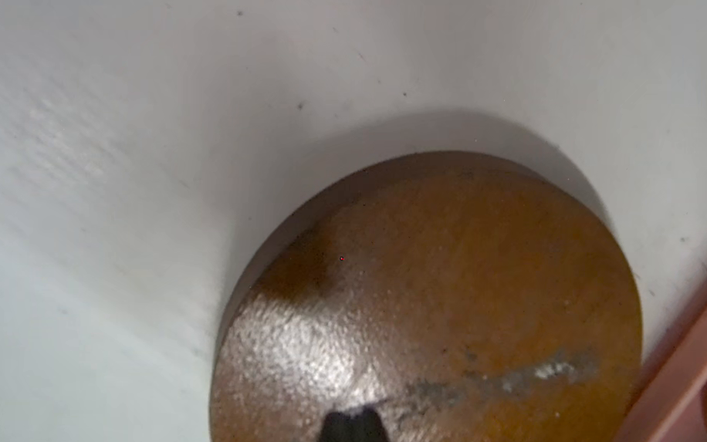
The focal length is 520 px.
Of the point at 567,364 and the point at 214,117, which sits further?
the point at 567,364

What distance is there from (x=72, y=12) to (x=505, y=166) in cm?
9.5

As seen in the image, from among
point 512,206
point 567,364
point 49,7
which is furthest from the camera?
point 567,364

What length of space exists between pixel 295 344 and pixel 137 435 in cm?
4.7

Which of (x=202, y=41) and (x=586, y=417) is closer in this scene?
(x=202, y=41)

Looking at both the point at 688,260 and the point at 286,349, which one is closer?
the point at 286,349

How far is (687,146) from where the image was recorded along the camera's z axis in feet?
0.440

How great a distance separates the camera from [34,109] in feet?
0.322

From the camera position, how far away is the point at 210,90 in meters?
0.104

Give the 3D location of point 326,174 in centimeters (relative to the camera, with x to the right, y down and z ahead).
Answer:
(-0.6, -1.1, 11.8)

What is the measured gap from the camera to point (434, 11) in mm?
108

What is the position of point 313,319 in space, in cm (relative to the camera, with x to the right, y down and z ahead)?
(-0.9, 1.9, 11.9)

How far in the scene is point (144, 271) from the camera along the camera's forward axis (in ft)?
0.385

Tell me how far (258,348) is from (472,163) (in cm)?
6.1

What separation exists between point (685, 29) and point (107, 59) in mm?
130

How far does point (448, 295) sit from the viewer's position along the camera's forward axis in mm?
124

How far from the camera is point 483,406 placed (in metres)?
0.139

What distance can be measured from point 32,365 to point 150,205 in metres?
0.044

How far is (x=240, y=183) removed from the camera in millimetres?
114

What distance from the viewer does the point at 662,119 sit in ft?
0.424

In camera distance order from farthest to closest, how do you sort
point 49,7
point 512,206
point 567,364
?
1. point 567,364
2. point 512,206
3. point 49,7

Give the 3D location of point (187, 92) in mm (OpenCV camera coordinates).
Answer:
(-34, -25, 104)
